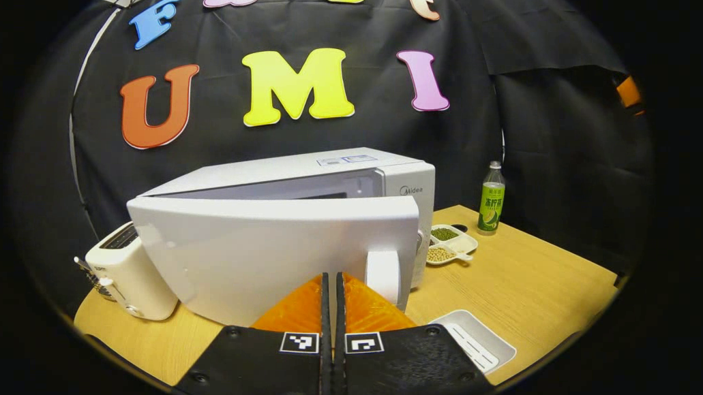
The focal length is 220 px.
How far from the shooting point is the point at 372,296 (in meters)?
0.109

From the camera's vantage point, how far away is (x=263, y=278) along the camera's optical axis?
0.522 feet

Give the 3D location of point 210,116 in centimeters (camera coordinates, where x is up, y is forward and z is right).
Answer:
(25.2, 47.9, -39.6)

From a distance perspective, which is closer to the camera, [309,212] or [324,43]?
[309,212]

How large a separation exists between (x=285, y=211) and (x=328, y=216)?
29mm

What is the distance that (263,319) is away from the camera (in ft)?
0.273

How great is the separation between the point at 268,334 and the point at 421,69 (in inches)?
33.89

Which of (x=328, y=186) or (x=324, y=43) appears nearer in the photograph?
(x=328, y=186)

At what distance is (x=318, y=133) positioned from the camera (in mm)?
610

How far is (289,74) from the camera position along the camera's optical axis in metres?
0.533

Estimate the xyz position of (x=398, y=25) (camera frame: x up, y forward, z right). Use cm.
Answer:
(74.7, 57.6, 20.0)

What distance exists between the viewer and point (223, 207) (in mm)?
141

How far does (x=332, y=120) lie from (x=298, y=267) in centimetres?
56.3

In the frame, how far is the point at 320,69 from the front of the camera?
1.833ft

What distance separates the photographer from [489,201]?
0.423 meters

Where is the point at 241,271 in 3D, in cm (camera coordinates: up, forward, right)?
(-7.3, 15.7, -9.1)

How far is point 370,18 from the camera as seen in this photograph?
545 millimetres

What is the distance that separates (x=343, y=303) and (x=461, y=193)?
79.7cm

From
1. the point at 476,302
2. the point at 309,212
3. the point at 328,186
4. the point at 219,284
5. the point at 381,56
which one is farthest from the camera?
the point at 381,56

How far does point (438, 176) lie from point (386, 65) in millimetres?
485

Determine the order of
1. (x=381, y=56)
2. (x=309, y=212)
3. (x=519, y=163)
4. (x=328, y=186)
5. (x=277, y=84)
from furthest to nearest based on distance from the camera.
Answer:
(x=519, y=163) > (x=381, y=56) > (x=277, y=84) > (x=328, y=186) > (x=309, y=212)

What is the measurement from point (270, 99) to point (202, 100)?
0.207m

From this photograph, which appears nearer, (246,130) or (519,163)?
(246,130)
